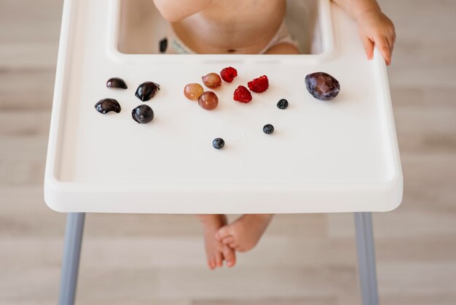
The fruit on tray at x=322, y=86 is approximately 0.1 ft in width.
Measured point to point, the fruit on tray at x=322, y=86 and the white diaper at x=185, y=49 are 1.2 ft apart.
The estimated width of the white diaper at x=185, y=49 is 0.7 ft.
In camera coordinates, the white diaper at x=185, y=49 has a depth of 4.7 ft.
